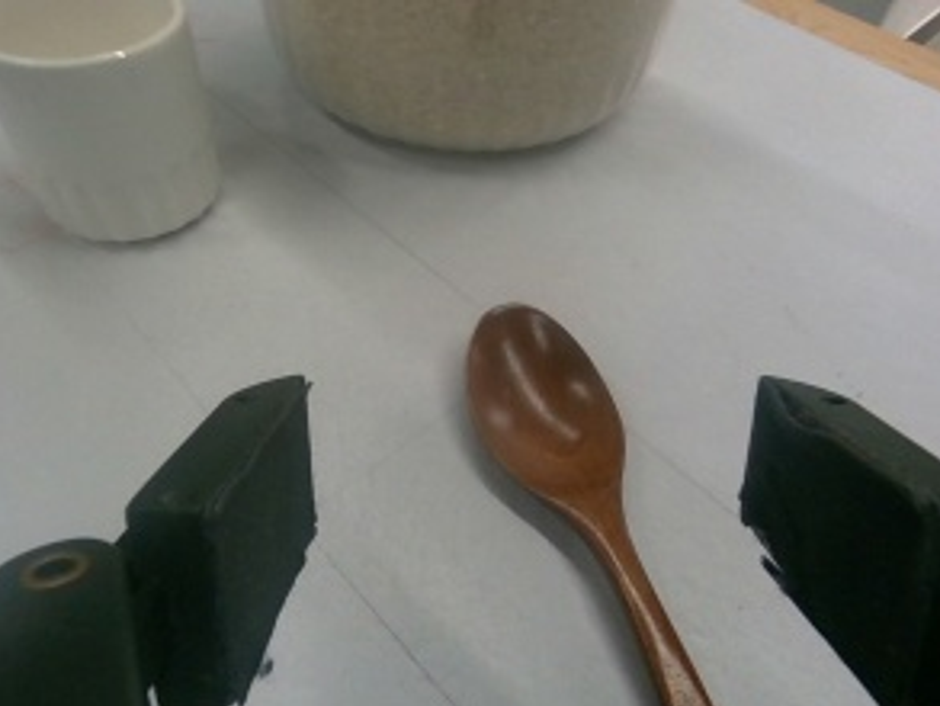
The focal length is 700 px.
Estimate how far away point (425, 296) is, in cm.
24.3
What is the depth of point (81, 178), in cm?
21.9
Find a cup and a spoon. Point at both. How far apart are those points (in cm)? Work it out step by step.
Cup: at (91, 110), depth: about 20.2 cm
Spoon: at (566, 466), depth: about 18.9 cm
Offset across the image: about 17.0 cm
Depth offset = 20.2 - 18.9 = 1.3 cm
Straight-line distance = sqrt(offset across the image^2 + depth offset^2) = sqrt(17.0^2 + 1.3^2) = 17.0 cm
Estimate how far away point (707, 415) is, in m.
0.22
